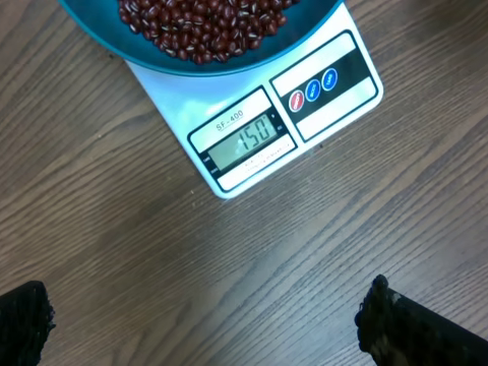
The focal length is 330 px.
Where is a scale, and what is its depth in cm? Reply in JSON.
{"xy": [249, 117], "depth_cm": 24.8}
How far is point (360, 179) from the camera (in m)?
0.28
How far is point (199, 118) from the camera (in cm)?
24.6
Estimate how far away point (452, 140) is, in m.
0.27
